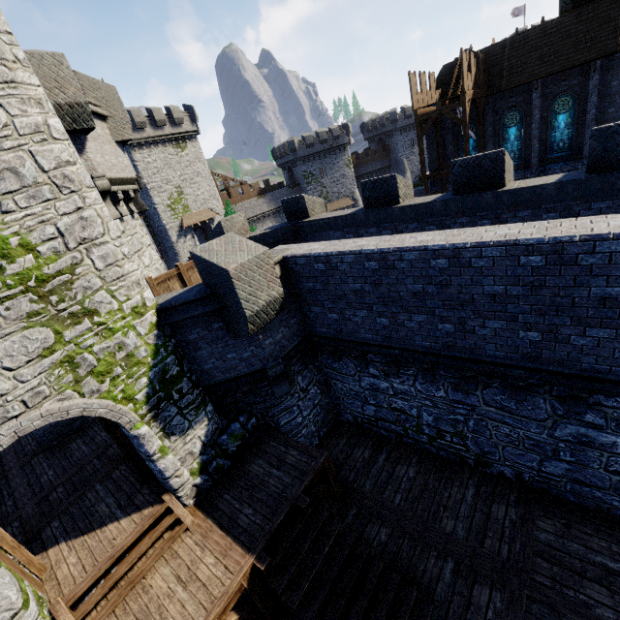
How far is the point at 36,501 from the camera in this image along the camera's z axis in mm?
9781

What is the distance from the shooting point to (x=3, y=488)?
10828mm

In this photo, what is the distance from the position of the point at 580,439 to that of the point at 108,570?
36.2ft

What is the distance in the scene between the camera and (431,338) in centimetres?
712

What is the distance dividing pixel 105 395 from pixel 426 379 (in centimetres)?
766

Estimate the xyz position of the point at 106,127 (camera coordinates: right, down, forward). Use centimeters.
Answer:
(-752, -673, 1143)

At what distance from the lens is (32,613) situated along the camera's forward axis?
5.82 meters

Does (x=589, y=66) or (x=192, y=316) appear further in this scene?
(x=589, y=66)

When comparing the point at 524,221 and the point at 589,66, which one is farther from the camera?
the point at 589,66

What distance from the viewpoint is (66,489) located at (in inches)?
391

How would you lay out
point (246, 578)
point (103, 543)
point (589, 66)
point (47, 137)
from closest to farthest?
1. point (47, 137)
2. point (246, 578)
3. point (103, 543)
4. point (589, 66)

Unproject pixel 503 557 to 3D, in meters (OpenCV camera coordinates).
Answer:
(4.42, 5.66, 7.09)

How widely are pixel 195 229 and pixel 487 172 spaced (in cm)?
4103

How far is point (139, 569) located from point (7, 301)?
20.7ft

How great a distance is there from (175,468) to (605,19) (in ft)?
108

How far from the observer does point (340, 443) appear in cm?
1112

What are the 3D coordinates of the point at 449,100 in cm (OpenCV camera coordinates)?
(951, -1425, 2106)

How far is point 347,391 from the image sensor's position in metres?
10.9

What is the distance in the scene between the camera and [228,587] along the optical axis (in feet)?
20.4

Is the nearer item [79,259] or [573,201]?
[79,259]

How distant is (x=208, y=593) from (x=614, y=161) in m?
12.8

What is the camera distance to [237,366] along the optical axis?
336 inches

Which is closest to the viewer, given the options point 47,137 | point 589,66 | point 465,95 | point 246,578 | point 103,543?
point 47,137
